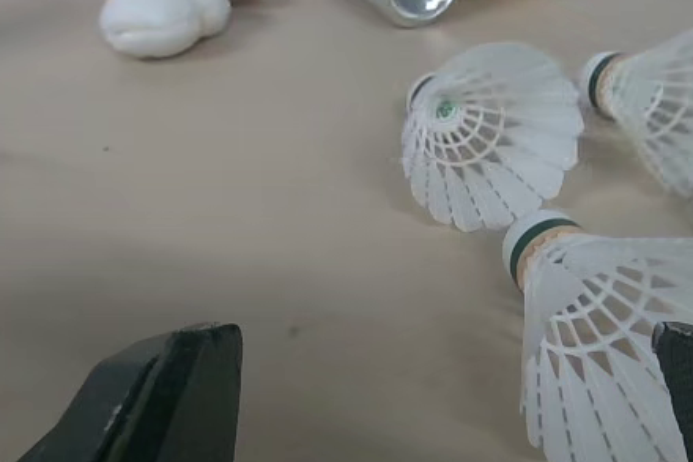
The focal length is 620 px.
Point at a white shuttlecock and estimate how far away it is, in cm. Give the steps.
Location: (492, 126)
Endpoints: (411, 182), (573, 88)
Size in pixels = sqrt((573 - 411)**2 + (182 - 88)**2) = 187 px
True size ~ 6.6 cm
Depth = focal length * true size / size in pixels = 620 * 6.6 / 187 = 21.9 cm
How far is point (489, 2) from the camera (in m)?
0.367
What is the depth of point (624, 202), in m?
0.225
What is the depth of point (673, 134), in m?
0.231
